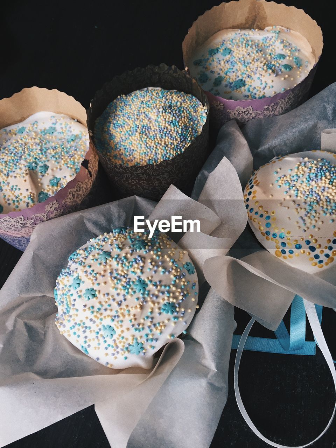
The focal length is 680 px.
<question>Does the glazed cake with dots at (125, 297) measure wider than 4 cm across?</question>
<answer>Yes.</answer>
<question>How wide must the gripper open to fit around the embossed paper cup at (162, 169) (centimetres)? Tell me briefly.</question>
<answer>Somewhere near 9.1 cm.</answer>
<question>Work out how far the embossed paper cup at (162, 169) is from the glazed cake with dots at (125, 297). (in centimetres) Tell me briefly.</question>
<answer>Best guess: 10.0 cm.</answer>
